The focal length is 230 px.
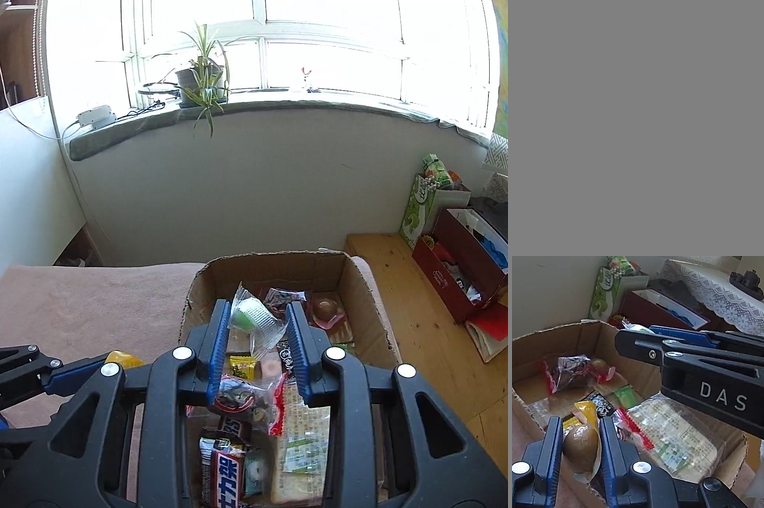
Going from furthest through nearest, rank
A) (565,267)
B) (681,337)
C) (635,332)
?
1. (565,267)
2. (681,337)
3. (635,332)

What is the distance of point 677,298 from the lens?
39.42 inches

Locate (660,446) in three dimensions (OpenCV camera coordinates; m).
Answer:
(0.024, 0.063, 0.223)

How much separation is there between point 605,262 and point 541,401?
2.472ft

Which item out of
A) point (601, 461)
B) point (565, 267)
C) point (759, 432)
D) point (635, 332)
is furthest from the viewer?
point (565, 267)

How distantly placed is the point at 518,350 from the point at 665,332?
0.170m

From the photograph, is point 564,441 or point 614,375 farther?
point 614,375

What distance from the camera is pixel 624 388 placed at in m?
0.312

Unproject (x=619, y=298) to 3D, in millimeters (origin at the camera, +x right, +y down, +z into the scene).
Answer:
(-62, -318, 856)

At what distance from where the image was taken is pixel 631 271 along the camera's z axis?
2.642ft

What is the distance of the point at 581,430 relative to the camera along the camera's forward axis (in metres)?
0.108

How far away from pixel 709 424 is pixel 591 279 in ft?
2.532

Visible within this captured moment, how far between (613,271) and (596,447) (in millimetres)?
791

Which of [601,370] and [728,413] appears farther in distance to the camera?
[601,370]

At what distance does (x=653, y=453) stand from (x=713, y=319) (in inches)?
44.67

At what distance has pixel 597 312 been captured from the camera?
918mm

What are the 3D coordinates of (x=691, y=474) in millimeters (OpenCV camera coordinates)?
(55, 88, 207)

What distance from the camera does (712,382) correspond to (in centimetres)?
8.3

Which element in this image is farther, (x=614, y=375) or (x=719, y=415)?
(x=614, y=375)

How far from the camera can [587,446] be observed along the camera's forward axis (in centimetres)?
10.4

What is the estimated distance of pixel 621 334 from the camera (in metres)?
0.155

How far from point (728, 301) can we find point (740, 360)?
1048 millimetres

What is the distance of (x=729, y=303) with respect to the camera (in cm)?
99.5
